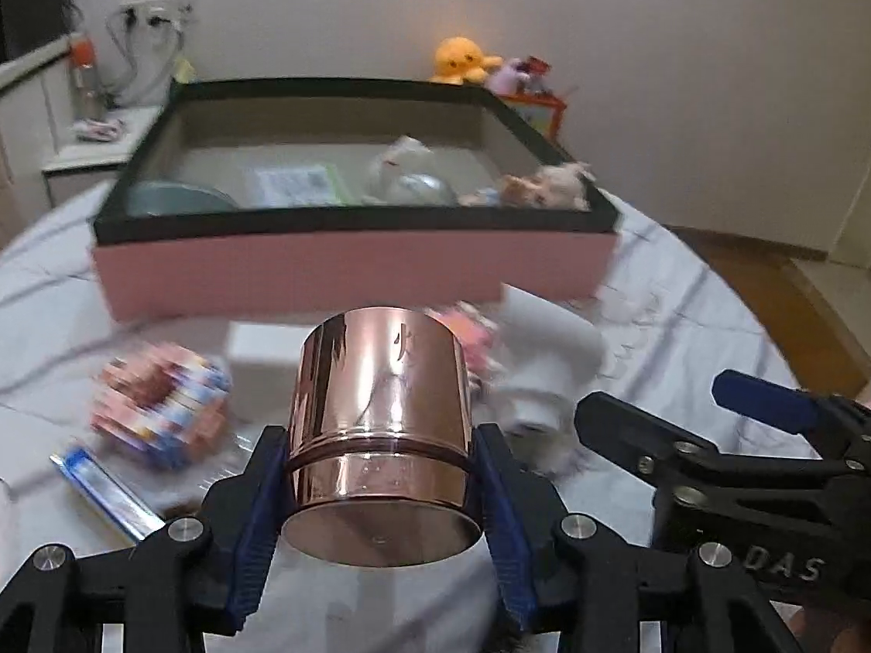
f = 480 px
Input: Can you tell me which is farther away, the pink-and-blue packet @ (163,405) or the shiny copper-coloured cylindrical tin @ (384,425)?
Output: The pink-and-blue packet
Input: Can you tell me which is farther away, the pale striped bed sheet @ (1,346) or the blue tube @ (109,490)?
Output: The pale striped bed sheet
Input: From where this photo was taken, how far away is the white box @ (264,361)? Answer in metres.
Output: 0.167m
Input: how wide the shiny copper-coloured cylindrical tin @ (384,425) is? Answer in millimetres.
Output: 39mm
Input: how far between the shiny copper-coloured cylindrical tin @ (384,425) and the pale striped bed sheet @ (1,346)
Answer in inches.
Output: 8.8in
